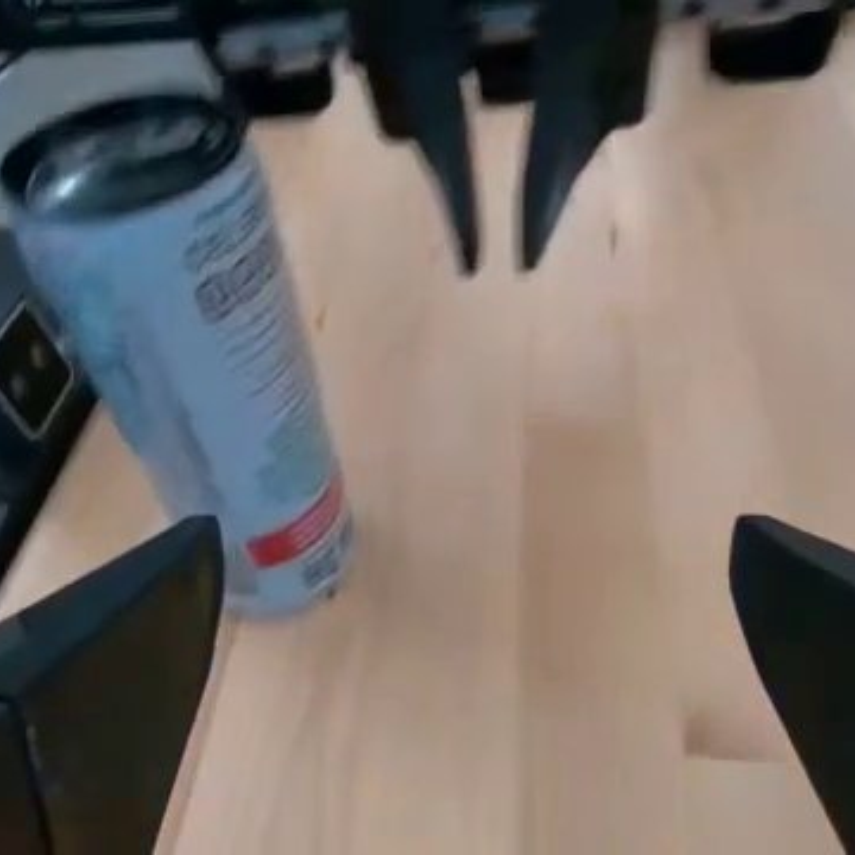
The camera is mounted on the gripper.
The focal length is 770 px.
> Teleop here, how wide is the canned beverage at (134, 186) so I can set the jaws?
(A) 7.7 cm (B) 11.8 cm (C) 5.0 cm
(C)
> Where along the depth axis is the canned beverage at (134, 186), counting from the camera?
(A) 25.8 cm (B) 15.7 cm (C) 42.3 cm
(B)
